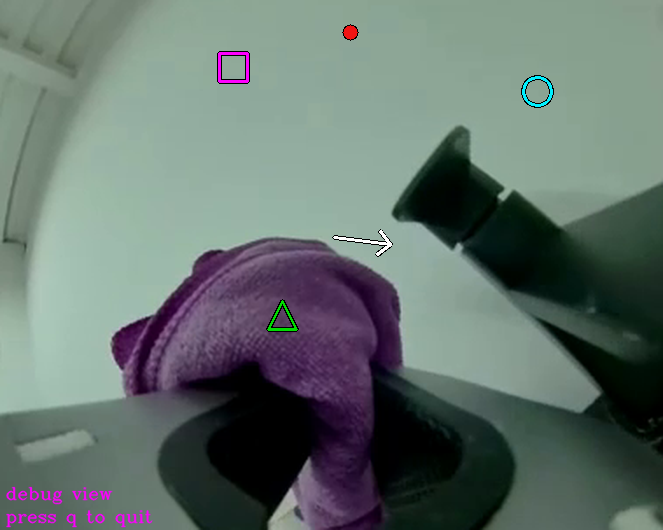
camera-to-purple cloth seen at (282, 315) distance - 8.1 cm
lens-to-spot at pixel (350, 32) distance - 22.4 cm
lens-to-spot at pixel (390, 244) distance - 20.9 cm
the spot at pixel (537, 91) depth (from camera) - 15.0 cm
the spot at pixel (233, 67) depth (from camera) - 30.7 cm
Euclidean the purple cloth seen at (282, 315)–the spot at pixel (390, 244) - 14.6 cm
